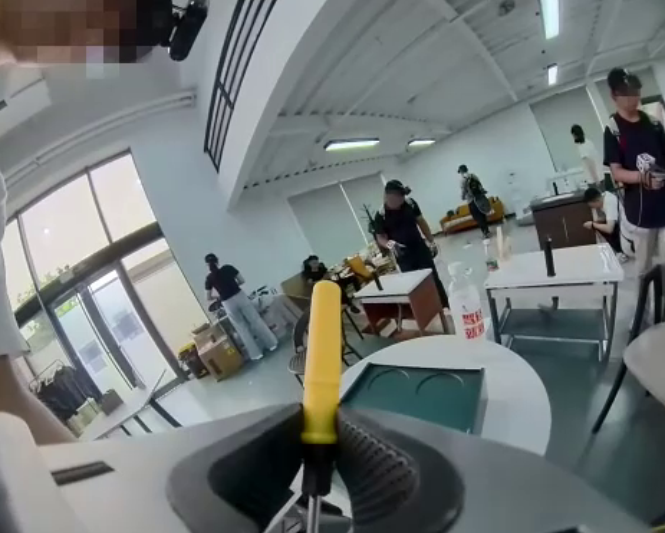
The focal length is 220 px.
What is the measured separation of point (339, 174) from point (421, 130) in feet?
7.227

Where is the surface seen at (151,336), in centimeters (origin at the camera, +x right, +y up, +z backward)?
(-311.3, -110.7, -289.7)

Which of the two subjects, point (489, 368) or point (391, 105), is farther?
point (391, 105)

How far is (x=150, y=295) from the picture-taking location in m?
3.016

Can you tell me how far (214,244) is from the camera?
349.5 centimetres

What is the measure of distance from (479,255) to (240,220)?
4.421m

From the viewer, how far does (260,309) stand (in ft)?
10.677

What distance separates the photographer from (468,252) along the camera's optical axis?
158.16 inches

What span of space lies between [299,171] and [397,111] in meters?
2.241

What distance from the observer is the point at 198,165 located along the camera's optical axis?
11.122 feet

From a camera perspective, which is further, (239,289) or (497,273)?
(239,289)

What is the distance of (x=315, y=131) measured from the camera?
111.76 inches

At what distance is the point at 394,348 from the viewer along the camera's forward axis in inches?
23.76

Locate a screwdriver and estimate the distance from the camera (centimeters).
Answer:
(321, 349), 11.0 centimeters

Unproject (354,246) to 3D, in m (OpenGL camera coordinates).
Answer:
(0.515, 0.488, -5.219)

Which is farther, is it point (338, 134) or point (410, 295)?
point (338, 134)

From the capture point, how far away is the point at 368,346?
1967mm

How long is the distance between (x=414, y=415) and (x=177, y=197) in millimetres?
4244
